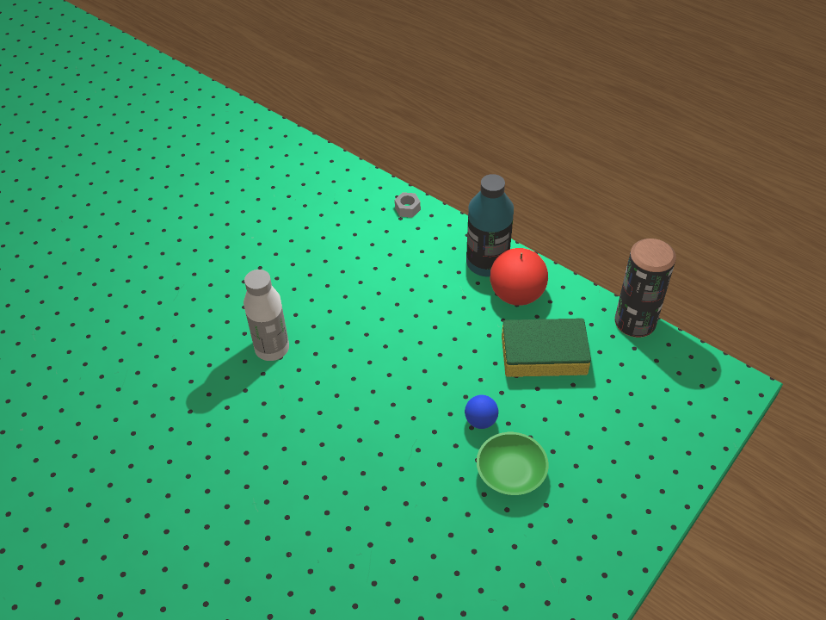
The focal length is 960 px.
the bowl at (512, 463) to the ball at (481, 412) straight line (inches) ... 2.7
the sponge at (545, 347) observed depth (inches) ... 46.0
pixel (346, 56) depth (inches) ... 113.2
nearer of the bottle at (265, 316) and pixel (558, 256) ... bottle at (265, 316)
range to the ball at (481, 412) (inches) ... 43.5
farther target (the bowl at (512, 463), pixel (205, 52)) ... pixel (205, 52)
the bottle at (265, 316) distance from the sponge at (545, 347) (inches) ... 13.4
